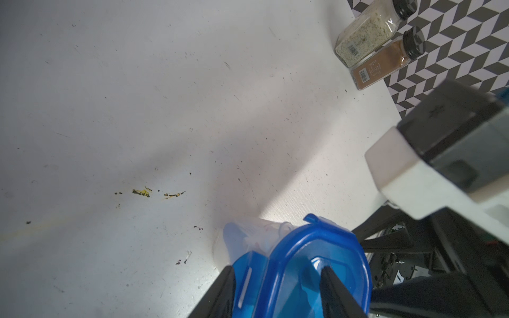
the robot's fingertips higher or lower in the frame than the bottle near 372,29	lower
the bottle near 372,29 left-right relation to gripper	right
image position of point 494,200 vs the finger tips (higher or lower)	higher
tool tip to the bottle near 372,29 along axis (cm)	28.8
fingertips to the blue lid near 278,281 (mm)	6
